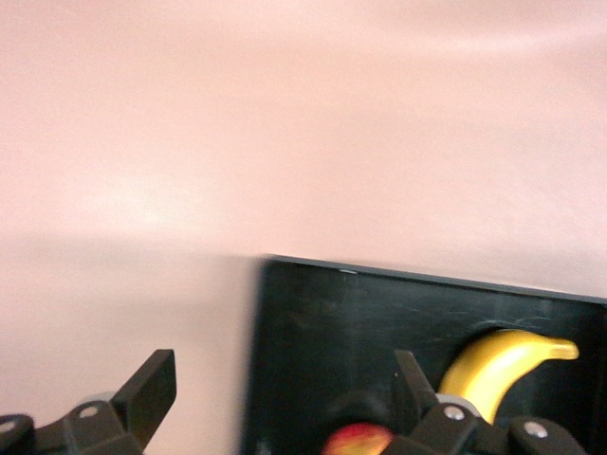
**Question:** Please estimate how far the box at 379,313 lies ahead of the gripper tips along its pointing axis. Measure in mm. Use a full sentence.
**Answer:** Ignoring sideways offset, the box at 379,313 is ahead of the fingertips along the approach axis by 179 mm.

**Question:** With 100 mm more along my pointing direction, would I still be short of the banana at 498,365?
**Answer:** yep

**Question:** Could you tell me how far to the left or right the banana at 498,365 is from the fingers, in mm? Use a full sentence.
**Answer:** Taken left-right from the claw, the banana at 498,365 is located 169 mm to the right.

**Question:** Could you work out how far sideways the hand needs to shift to line up with the box at 379,313, in mm? Use a full sentence.
**Answer:** To line the gripper up with the box at 379,313, it needs to move 79 mm to the right.

